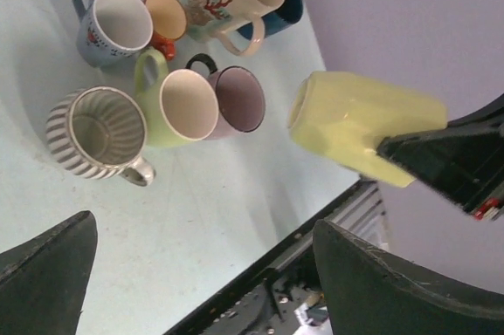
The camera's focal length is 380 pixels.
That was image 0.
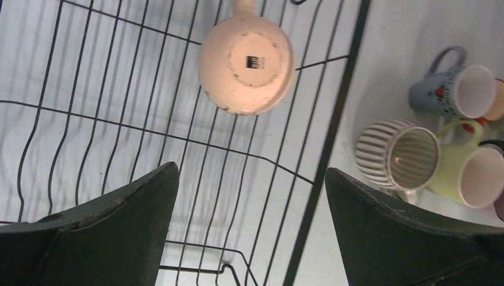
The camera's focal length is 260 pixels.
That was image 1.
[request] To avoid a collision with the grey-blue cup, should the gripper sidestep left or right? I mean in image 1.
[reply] Left
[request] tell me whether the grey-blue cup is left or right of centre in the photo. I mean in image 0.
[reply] Left
